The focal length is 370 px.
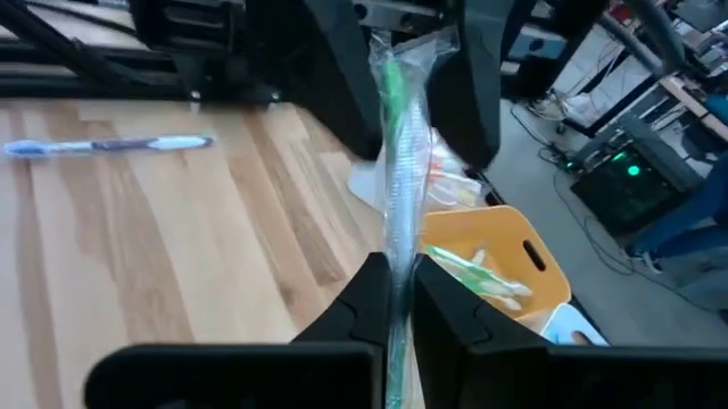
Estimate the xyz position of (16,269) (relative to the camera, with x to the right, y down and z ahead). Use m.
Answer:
(-0.277, 0.051, 0.291)

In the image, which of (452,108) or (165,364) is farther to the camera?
(452,108)

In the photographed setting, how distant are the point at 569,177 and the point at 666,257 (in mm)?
840

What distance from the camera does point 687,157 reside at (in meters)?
2.644

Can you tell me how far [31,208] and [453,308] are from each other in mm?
398

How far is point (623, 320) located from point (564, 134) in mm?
1835

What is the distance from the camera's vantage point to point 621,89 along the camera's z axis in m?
3.247

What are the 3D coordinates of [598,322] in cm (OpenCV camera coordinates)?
(129.2, 64.4, 202.0)

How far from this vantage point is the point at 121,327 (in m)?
0.299

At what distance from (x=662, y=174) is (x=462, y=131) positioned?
3.051 meters

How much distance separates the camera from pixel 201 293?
13.51 inches

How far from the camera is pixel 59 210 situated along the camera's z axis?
330 mm

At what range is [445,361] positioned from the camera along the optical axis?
0.068 metres

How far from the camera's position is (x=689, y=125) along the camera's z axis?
261.9 cm

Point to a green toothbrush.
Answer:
(398, 170)

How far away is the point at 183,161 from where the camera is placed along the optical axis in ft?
1.371

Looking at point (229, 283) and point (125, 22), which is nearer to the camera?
point (229, 283)

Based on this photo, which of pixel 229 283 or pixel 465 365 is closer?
pixel 465 365
